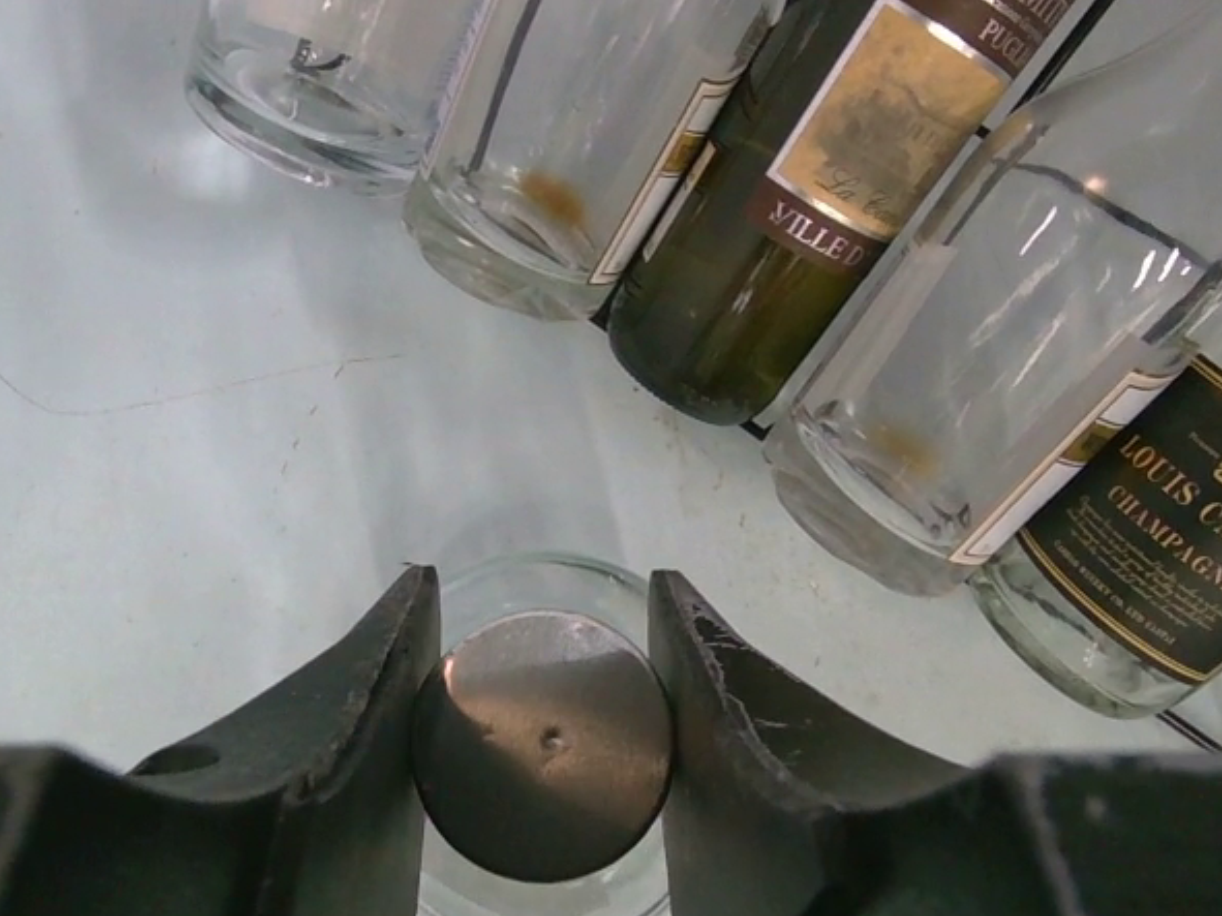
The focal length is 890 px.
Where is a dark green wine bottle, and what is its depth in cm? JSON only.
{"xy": [886, 65], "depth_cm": 25.7}
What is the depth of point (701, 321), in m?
0.309
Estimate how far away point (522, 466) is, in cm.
36.1
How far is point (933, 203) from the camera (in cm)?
28.9
